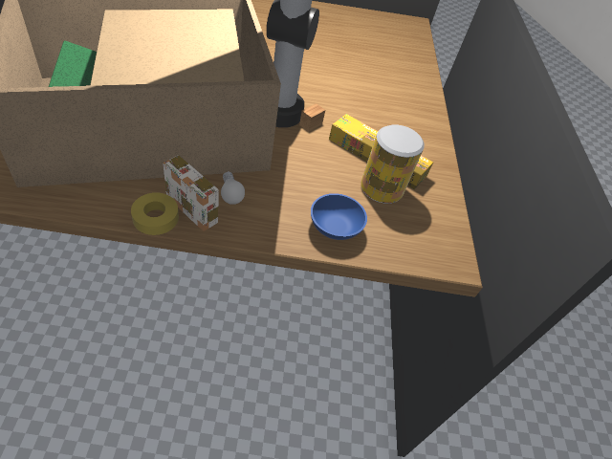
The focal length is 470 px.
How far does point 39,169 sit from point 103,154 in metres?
0.099

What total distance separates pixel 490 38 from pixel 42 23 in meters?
0.957

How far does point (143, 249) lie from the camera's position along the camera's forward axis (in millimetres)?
1631

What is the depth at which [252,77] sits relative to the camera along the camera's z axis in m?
0.837

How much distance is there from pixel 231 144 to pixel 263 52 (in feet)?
0.495

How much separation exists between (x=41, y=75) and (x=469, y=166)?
3.076ft

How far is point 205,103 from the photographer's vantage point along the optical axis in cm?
67.4

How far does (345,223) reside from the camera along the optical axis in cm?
75.1

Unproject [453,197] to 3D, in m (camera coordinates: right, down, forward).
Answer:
(0.251, -0.055, 0.833)

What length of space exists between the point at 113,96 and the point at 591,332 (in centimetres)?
172.1

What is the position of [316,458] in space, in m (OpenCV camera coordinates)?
(0.025, 0.618, 1.286)

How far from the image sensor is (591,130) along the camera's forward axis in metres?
2.513

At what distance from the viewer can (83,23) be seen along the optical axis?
820 millimetres

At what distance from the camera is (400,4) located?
1240 millimetres

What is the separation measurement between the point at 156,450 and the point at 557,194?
111.4 centimetres

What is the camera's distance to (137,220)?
0.673 m

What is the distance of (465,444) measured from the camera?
1379 mm

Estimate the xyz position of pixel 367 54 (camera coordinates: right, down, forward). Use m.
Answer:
(0.140, -0.402, 1.103)
